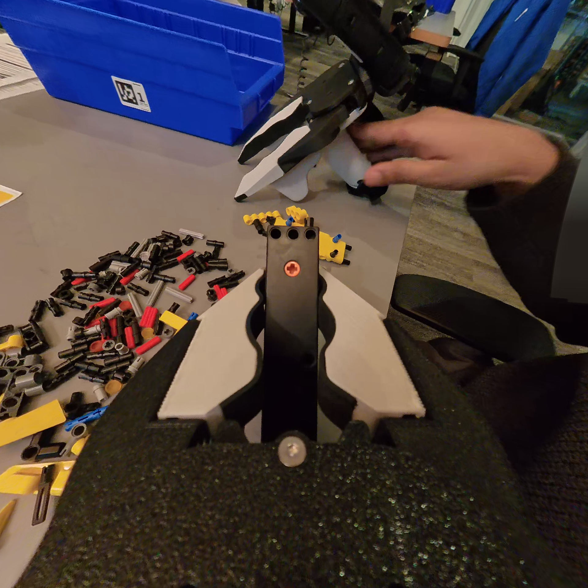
Query: What's the distance between the surface at x=60, y=156 and the surface at x=346, y=472? (in mm)
Result: 396 millimetres or so.
Query: farther from camera: the surface at x=60, y=156 or the surface at x=436, y=234?
Result: The surface at x=436, y=234 sits farther back.
Query: closer one? the surface at x=313, y=390 / the surface at x=346, y=472
Result: The surface at x=346, y=472.
